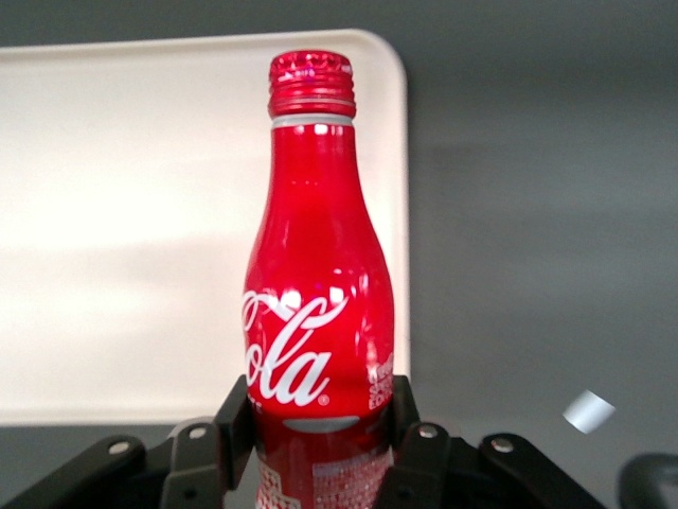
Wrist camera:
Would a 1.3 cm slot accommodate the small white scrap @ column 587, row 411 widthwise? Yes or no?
No

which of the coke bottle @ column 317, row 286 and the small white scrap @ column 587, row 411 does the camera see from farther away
The small white scrap

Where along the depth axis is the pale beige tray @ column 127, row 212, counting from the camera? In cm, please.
Around 29 cm

